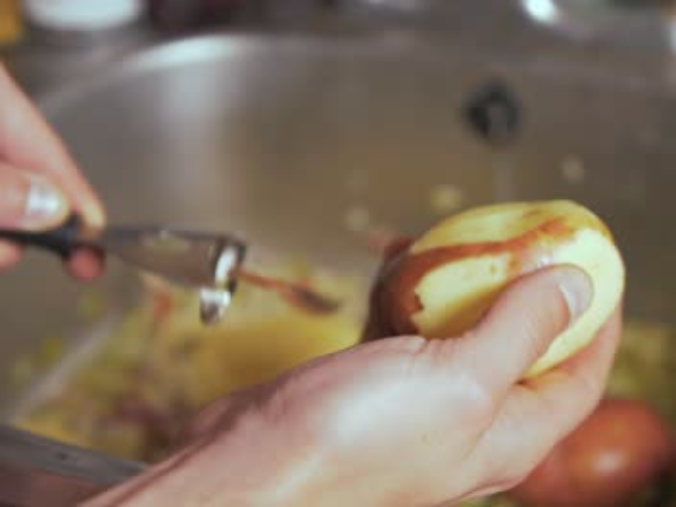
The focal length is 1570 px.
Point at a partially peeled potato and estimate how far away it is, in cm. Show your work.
Location: (490, 265)
Endpoints: (373, 290), (617, 252)
Size in pixels = sqrt((617 - 373)^2 + (290 - 252)^2) = 247 px
Real size ≈ 8.2 cm
Distance from the camera = focal length * real size / size in pixels = 1570 * 8.2 / 247 = 52.1 cm
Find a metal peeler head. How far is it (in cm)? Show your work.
Location: (183, 262)
Endpoints: (104, 231), (235, 281)
Size in pixels = sqrt((235 - 104)^2 + (281 - 231)^2) = 140 px
Real size ≈ 5.4 cm
Distance from the camera = focal length * real size / size in pixels = 1570 * 5.4 / 140 = 60.6 cm
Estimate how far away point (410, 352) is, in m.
0.474
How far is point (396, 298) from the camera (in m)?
0.525
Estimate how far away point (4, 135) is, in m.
0.662
